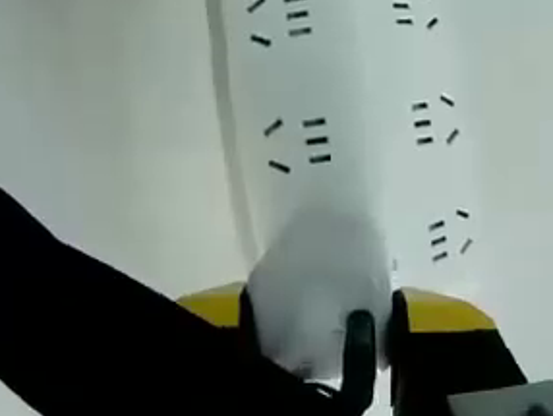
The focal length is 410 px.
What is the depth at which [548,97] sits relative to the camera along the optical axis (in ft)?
0.57

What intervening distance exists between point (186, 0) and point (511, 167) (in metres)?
0.17

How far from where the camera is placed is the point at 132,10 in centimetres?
15.8

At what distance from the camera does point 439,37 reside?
15.6 centimetres

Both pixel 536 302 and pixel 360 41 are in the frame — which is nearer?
pixel 360 41

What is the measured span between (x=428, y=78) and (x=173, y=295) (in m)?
0.15

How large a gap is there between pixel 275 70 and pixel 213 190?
0.06 metres

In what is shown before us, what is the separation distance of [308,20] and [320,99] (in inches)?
1.20

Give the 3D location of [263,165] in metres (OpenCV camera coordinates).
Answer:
(-0.005, -0.016, 0.156)

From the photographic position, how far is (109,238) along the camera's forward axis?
172mm

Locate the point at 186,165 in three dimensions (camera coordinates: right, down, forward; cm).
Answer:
(-3.9, -1.7, 17.3)

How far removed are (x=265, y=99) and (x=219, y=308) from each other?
0.268 feet

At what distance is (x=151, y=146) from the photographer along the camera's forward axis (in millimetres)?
169

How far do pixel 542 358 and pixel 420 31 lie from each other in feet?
0.66

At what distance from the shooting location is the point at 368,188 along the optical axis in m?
0.15

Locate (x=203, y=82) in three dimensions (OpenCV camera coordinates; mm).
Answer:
(-32, -52, 167)

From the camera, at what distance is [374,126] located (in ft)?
0.49

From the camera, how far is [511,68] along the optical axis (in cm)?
17.1

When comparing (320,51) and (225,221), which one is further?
(225,221)

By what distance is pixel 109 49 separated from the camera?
160mm
